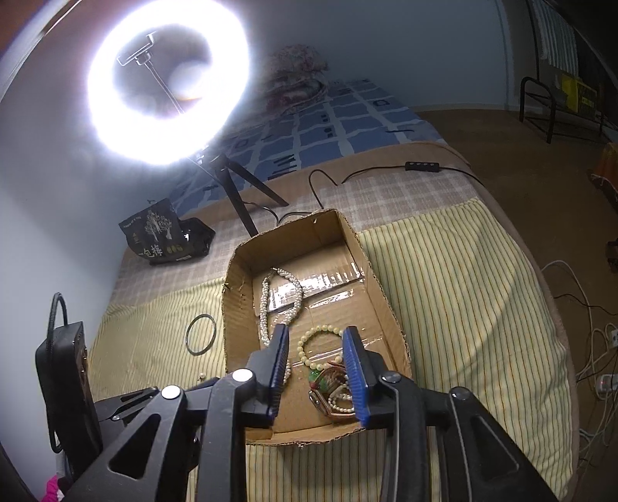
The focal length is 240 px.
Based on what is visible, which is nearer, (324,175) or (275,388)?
(275,388)

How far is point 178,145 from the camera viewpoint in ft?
0.953

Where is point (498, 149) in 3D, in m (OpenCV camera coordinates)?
(0.988, -0.632, 0.844)

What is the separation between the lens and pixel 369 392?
0.240 ft

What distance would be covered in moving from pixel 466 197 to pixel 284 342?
0.380 meters

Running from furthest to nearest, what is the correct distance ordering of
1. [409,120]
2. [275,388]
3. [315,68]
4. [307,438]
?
[315,68] > [409,120] > [307,438] > [275,388]

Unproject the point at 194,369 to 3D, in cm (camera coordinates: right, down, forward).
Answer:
(-17.9, 15.6, 31.1)

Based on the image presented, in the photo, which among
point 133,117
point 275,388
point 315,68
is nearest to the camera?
point 275,388

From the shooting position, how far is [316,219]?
0.319 metres

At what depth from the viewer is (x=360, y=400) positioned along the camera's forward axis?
7.5 centimetres

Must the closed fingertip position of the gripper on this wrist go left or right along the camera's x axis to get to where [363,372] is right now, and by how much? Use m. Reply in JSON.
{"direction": "right", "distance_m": 0.019}

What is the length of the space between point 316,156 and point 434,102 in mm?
1360

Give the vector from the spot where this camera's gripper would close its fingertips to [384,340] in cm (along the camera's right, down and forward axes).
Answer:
(8.0, 4.3, 11.7)

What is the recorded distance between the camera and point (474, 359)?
0.199m

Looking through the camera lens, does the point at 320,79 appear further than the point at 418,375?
Yes

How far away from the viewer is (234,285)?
1.034 ft

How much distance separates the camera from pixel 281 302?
1.048 feet

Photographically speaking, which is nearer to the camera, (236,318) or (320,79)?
(236,318)

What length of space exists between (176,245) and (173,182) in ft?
2.203

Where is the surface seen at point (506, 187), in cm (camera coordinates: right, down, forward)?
(82.5, -34.4, 70.4)

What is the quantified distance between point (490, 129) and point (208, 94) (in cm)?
156.8

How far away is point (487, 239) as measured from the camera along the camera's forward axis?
26.3 centimetres

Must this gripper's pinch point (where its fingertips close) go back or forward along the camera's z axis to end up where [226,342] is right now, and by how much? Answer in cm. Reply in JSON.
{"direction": "forward", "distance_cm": 11.9}

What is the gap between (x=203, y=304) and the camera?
1.237 ft

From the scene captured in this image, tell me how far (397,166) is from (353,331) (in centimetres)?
42.5

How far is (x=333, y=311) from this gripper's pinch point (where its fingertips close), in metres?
0.165

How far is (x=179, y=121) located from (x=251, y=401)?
14.58 inches
